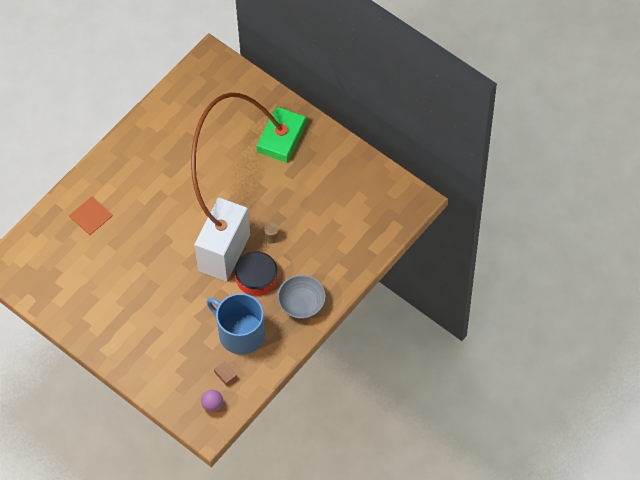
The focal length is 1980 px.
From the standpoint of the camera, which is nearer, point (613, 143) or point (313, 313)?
point (313, 313)

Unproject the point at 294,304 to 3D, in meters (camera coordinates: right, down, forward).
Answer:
(-0.051, 0.128, 3.941)

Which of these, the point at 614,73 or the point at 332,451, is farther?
the point at 614,73

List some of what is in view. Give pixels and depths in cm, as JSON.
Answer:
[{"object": "tile", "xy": [90, 215], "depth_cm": 404.4}, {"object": "can", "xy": [256, 273], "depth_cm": 394.0}]

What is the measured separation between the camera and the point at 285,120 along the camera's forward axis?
4.11m

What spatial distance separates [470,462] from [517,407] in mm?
183

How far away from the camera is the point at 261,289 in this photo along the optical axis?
3.93 m

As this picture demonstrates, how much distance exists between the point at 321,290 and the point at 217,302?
0.21 meters

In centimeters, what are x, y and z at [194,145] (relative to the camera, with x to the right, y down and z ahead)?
(-24.3, -18.3, 383.8)

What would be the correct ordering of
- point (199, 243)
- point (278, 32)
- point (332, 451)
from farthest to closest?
point (332, 451) → point (278, 32) → point (199, 243)

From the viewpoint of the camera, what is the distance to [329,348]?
482.8 centimetres

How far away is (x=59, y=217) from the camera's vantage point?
4.05 metres

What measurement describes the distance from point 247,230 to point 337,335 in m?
0.92

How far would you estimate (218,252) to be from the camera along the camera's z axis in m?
3.87

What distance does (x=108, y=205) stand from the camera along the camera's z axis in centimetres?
405.8

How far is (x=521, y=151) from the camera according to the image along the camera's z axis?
5080mm

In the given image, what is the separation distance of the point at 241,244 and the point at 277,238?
7.8 cm

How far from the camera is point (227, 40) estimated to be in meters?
5.25
